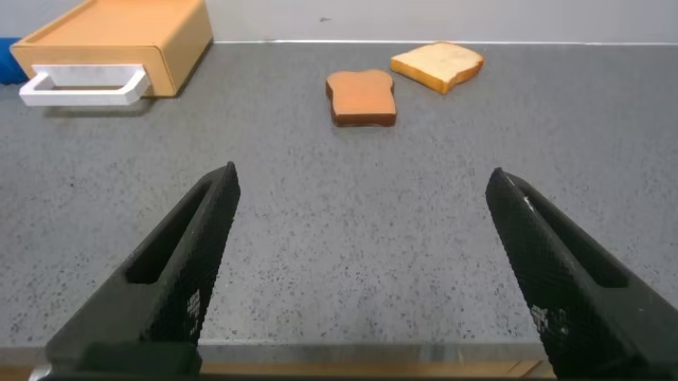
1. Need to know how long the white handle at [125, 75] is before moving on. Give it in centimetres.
15.4 cm
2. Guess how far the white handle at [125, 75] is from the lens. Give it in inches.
18.2 in
